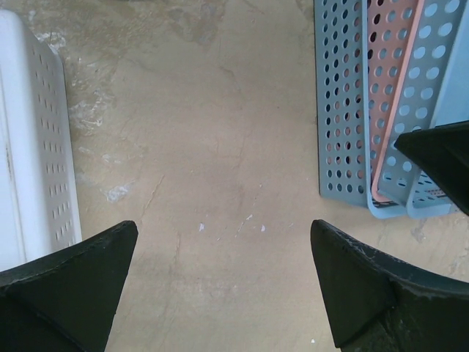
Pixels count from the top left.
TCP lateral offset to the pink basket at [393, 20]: right by 14.3 centimeters
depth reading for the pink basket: 24.2 centimeters
